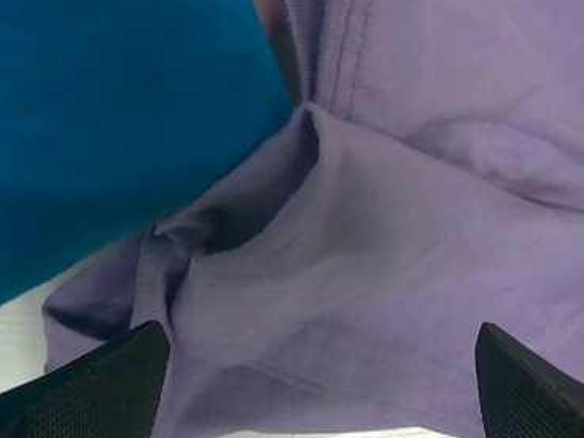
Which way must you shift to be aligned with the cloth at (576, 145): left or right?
To grasp the cloth at (576, 145), the jaws have to slide right.
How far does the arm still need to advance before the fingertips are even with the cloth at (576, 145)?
The along-axis distance from the fingertips to the cloth at (576, 145) works out to 0.120 meters.
